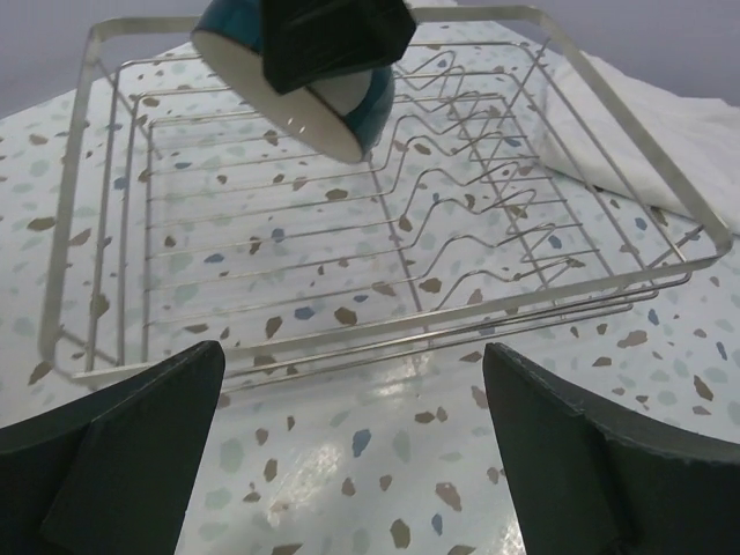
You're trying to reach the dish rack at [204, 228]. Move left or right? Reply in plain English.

For alignment with the dish rack at [204, 228], the direction of travel is left.

